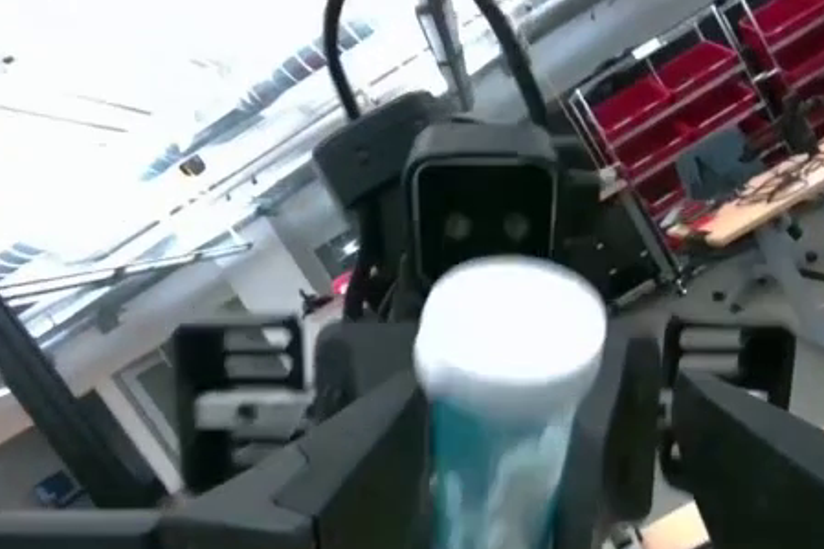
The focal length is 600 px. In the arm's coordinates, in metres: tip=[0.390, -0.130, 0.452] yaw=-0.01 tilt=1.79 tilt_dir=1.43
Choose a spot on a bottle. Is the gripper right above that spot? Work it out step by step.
Bottle: pixel (511, 340)
Spot straight below the gripper: (582, 448)
Error right in the image ≈ 0.001 m
Error up in the image ≈ -0.027 m (measured in the arm's xy plane; from this camera angle, the point appears above the landing spot)
Image right, in the arm's axes = (cos(yaw), sin(yaw)) = (cos(-0.01), sin(-0.01)) = (1.000, -0.010)
Image up, in the arm's axes = (-sin(yaw), cos(yaw)) = (0.010, 1.000)
Move = error right × image right + error up × image up = 0.001 × (1.000, -0.010) + (-0.027) × (0.010, 1.000) = (0.001, -0.027) m
Target = tip + move = (0.390, -0.130) + (0.001, -0.027) = (0.391, -0.157) m
Length of the move = √(0.001² + (-0.027)²) = 0.027 m
Lined up (within 0.02 m)? 0.027 ≥ 0.02, so no
